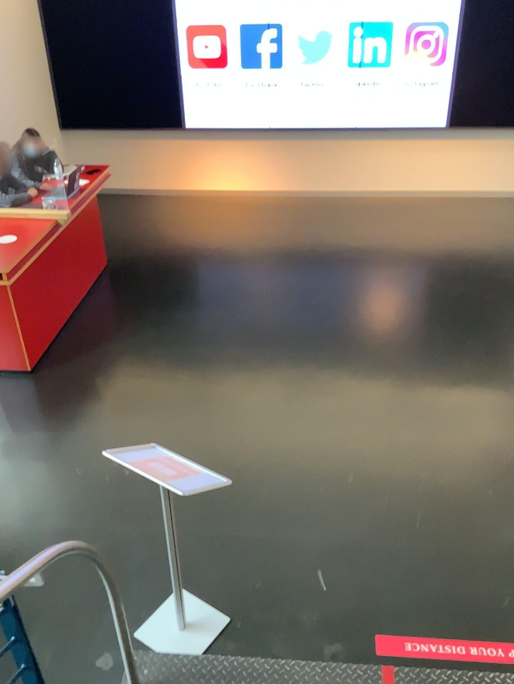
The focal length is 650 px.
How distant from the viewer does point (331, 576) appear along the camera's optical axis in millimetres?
3339

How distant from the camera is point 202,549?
11.5ft

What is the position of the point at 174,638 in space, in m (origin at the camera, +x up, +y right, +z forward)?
(-1.35, -0.37, 2.94)

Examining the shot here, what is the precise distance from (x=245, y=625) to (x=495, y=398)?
8.26 feet

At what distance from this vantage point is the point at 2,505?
12.5ft

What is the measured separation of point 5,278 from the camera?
4.70 meters

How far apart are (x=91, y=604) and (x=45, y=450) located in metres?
1.31

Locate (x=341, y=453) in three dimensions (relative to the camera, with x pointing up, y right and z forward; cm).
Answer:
(-72, 54, 418)

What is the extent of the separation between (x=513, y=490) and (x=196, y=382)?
2.34 m

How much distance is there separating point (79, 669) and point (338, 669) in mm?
1155

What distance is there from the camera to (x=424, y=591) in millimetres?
3247

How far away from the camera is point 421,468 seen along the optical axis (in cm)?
403

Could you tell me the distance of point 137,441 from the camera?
4259 millimetres

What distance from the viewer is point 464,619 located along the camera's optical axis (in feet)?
10.1

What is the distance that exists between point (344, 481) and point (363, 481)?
112 millimetres

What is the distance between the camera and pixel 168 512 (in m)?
2.84

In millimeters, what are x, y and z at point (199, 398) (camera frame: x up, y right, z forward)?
(-411, -418, 4738)
